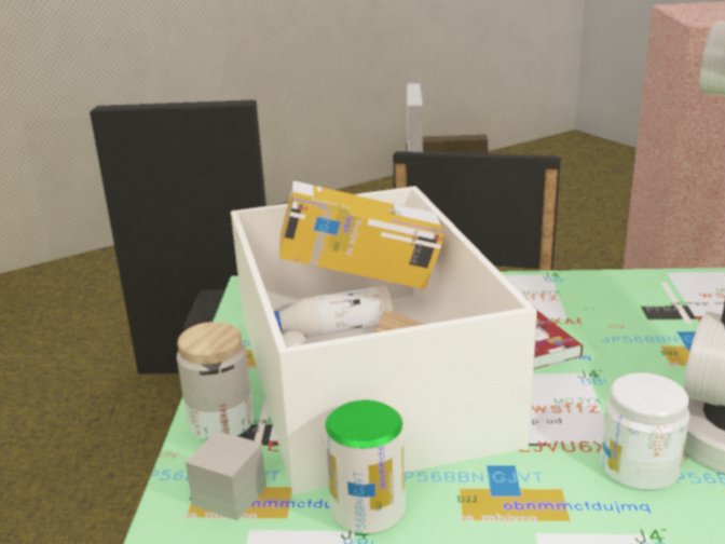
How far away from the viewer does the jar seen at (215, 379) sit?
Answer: 89.1 centimeters.
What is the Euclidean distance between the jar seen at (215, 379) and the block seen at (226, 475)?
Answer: 12.8 centimeters.
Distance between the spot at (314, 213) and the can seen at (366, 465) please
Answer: 34.2 centimeters.
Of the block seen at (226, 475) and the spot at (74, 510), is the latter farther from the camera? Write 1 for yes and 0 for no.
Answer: 1
